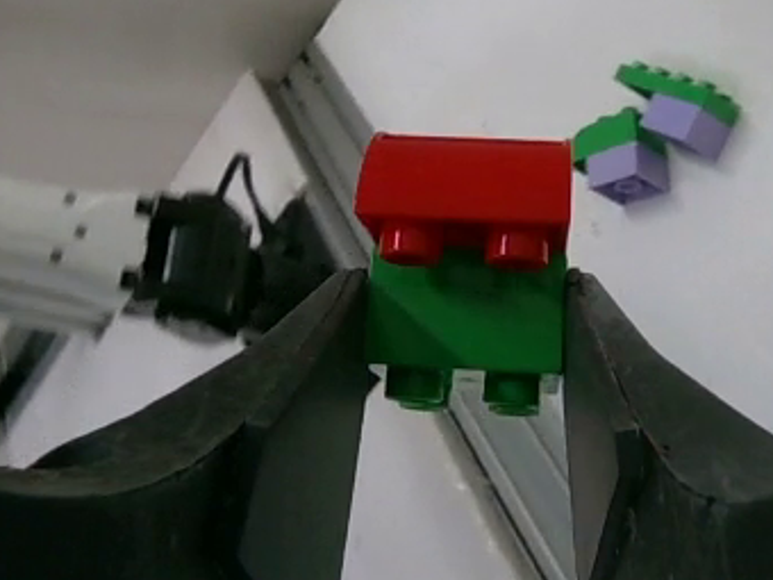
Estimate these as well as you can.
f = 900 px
If you crop this photo from the top edge downward, is the red lego at (430, 194) the last of the two to be cut away, compared with the green lego at (649, 80)?
Options: yes | no
yes
A rangefinder aimed at the green lego at (649, 80) accidentally measured the red lego at (430, 194) instead. Is the resulting reading for the green lego at (649, 80) too low or too high?
Options: too low | too high
too low
If the red lego at (430, 194) and the green brick at (612, 130) swapped places, which one would move rightward in the picture, the red lego at (430, 194) or the green brick at (612, 130)?
Options: the red lego | the green brick
the red lego
Is the sign of range_to(the red lego at (430, 194)) minus range_to(the green brick at (612, 130)) positive or negative?
Options: positive | negative
negative
Scanning the image right to left, which of the green lego at (649, 80) or the red lego at (430, 194) would the arm reach last?
Options: the green lego | the red lego
the red lego
